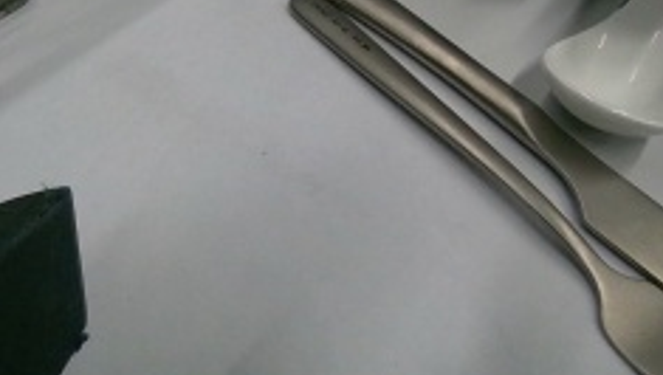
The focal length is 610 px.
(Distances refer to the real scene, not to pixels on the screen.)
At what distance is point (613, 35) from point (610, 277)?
0.289 ft

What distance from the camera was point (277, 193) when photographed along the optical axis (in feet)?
0.511

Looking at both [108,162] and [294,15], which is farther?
[294,15]

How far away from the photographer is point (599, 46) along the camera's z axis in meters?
0.190

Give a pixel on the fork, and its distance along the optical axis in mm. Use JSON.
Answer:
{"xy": [458, 133], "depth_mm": 168}

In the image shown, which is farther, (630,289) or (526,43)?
(526,43)

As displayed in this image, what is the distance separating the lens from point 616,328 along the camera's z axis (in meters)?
0.138

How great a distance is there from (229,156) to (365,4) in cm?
7.6

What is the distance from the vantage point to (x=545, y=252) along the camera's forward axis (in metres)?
0.152

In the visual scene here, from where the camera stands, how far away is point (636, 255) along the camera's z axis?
0.150 m

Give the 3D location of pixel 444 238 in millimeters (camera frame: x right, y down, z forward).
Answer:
(28, 12, 152)

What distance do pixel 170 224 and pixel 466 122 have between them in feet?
0.280

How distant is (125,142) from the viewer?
16.2cm

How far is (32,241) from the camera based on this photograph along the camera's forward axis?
0.075m

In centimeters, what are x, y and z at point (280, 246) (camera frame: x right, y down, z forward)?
(-1.2, 1.4, 14.6)

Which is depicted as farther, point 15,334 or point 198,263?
point 198,263

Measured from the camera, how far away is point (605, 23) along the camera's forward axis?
19.6cm

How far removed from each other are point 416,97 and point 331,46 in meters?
0.034
